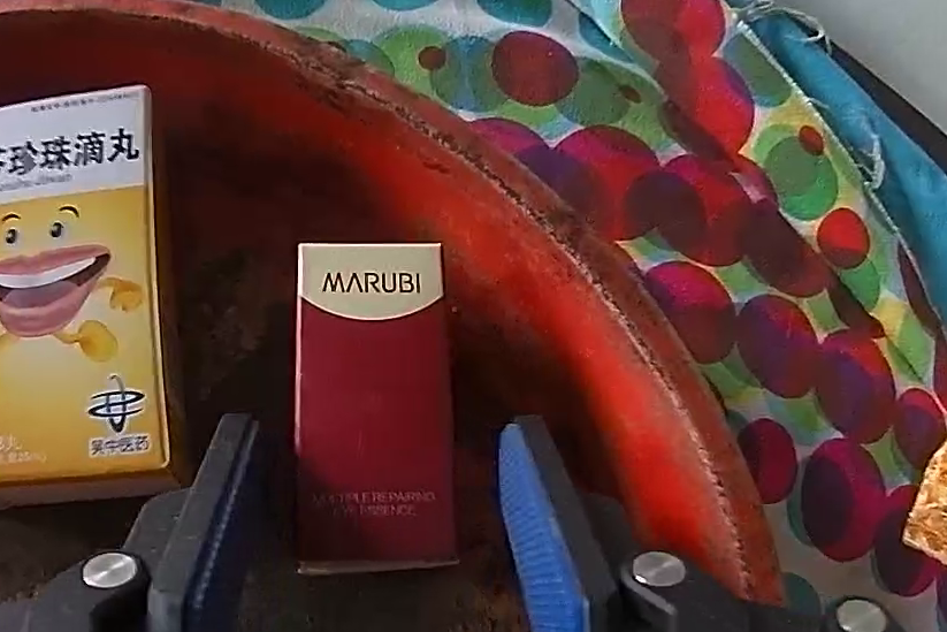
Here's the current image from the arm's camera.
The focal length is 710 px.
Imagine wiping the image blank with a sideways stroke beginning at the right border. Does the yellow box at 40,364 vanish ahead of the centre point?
No.
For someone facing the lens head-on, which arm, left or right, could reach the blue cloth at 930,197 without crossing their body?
Left.
